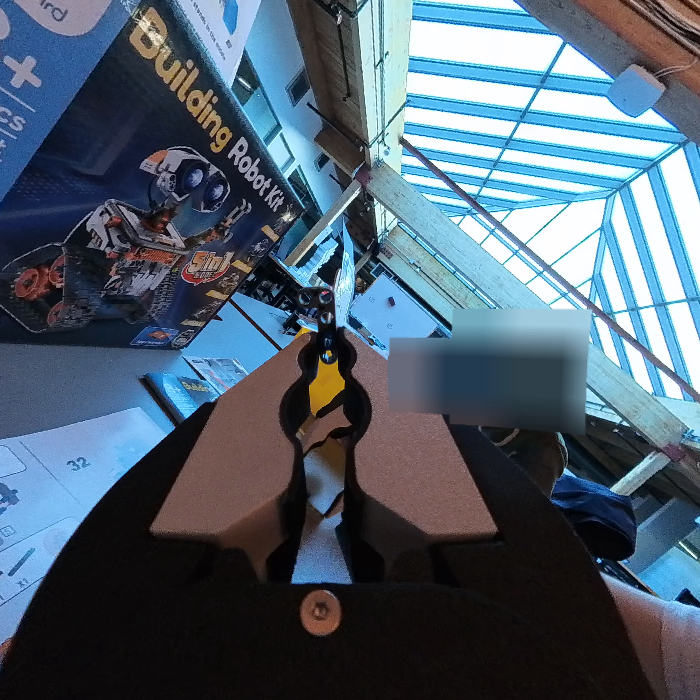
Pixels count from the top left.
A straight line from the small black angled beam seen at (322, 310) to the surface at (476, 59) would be two hundred forty-seven inches long.
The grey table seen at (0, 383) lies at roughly eight inches from the camera.
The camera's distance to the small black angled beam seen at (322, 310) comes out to six inches.
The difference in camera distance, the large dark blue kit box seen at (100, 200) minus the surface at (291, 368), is four inches.
